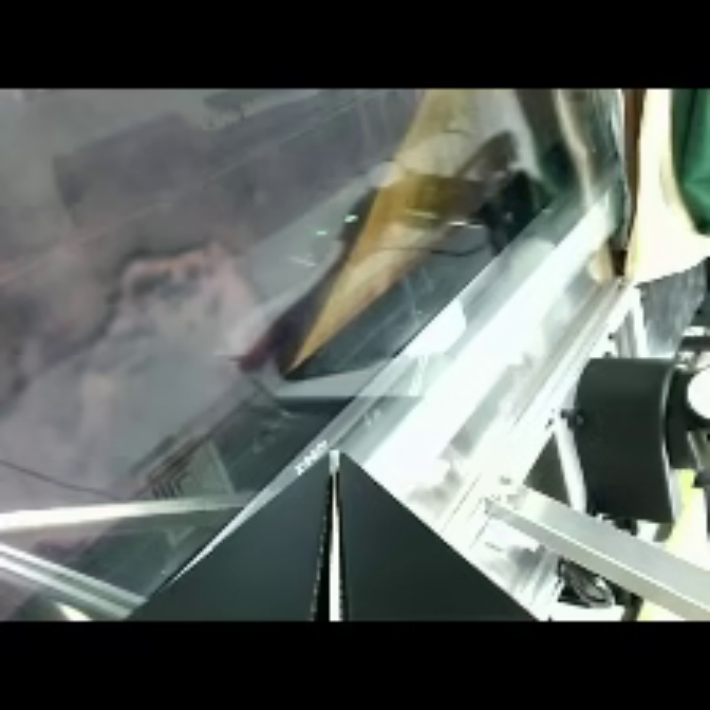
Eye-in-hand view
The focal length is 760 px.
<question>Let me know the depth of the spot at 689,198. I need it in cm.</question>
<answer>~74.0 cm</answer>
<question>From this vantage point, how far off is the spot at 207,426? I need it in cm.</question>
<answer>~33.9 cm</answer>
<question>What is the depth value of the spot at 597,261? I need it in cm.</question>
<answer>~72.2 cm</answer>
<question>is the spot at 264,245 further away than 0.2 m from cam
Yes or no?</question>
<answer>yes</answer>
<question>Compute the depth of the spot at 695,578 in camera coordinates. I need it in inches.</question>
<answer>~16.5 in</answer>
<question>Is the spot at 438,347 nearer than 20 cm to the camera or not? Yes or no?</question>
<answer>no</answer>
